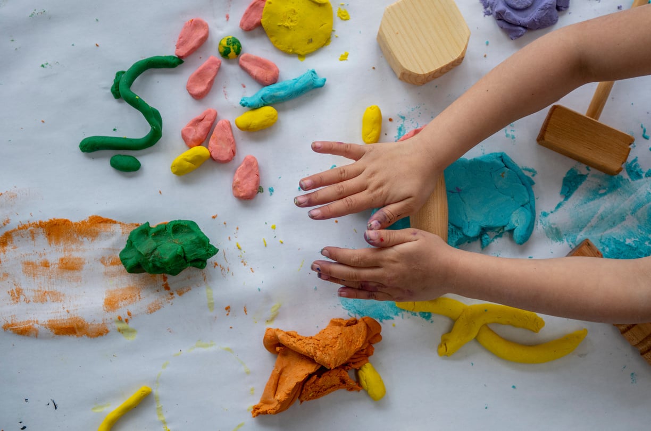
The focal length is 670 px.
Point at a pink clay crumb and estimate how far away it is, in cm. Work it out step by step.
Pixel: (247, 178)
Opposite edges: (243, 198), (251, 155)
Apparent size = √((251 − 243)² + (198 − 155)²) = 44 px
True size ≈ 3.9 cm
Distance from the camera = focal length × true size ÷ apparent size = 670 × 3.9 ÷ 44 = 59.4 cm
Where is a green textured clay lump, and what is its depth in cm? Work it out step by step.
Pixel: (166, 248)
Opposite edges: (119, 253), (215, 247)
Apparent size = √((215 − 119)² + (253 − 247)²) = 96 px
True size ≈ 8.1 cm
Distance from the camera = focal length × true size ÷ apparent size = 670 × 8.1 ÷ 96 = 56.5 cm
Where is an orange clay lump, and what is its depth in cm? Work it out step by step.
Pixel: (316, 362)
Opposite edges: (251, 410), (380, 329)
Apparent size = √((380 − 251)² + (410 − 329)²) = 152 px
True size ≈ 13.0 cm
Distance from the camera = focal length × true size ÷ apparent size = 670 × 13.0 ÷ 152 = 57.3 cm
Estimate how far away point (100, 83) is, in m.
0.596
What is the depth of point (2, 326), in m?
0.587
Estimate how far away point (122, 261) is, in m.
0.574
